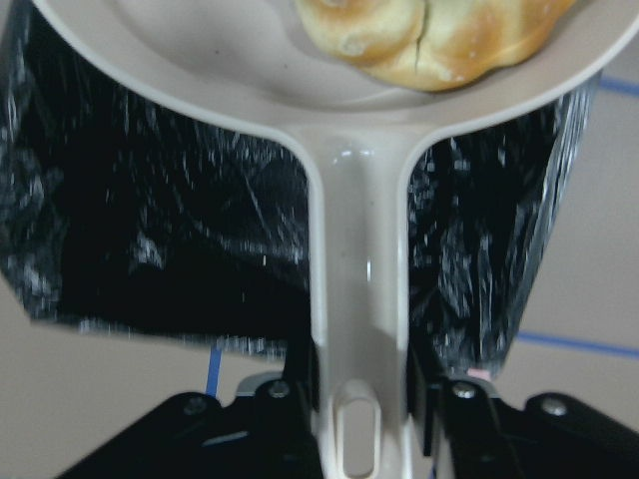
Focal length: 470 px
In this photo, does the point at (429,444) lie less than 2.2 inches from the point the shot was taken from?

no

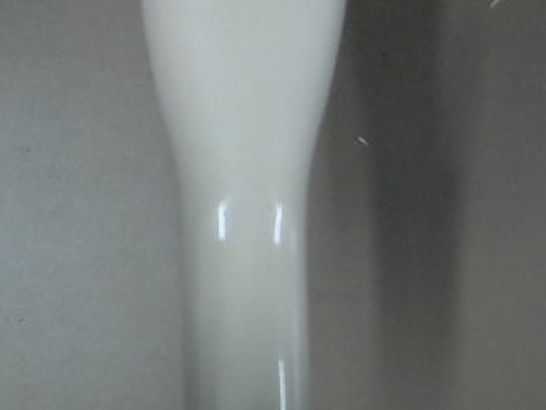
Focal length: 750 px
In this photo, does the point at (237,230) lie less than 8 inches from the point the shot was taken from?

yes

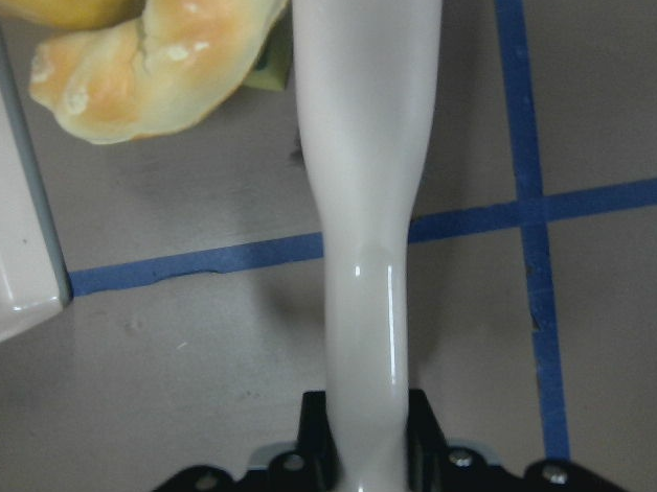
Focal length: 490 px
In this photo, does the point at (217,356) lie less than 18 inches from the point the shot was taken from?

yes

